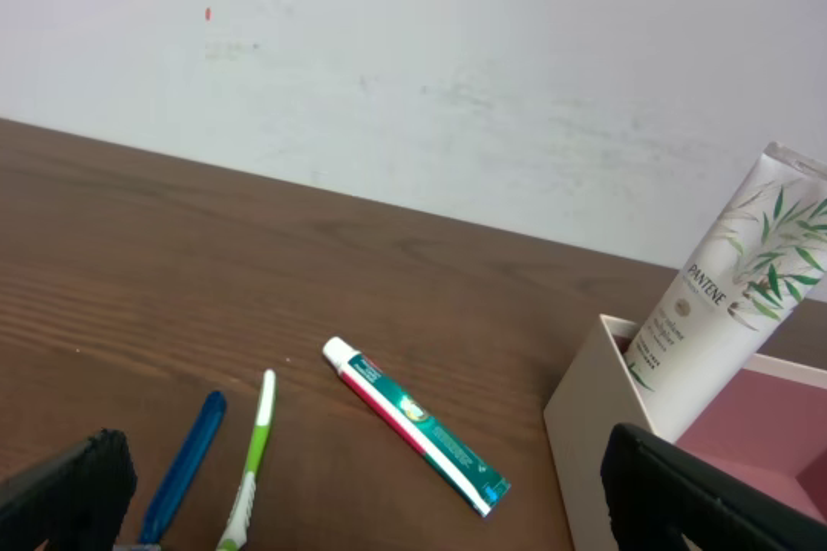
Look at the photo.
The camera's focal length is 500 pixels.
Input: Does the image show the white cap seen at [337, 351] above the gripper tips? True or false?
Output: True.
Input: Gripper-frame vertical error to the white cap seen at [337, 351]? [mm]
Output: It's 124 mm down.
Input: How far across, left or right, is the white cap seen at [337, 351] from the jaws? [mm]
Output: Approximately 13 mm left.
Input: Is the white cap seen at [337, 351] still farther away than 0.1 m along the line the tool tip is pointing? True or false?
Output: true
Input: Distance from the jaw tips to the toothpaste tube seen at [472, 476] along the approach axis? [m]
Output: Close to 0.136 m.
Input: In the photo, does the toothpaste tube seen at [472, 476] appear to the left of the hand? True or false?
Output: false
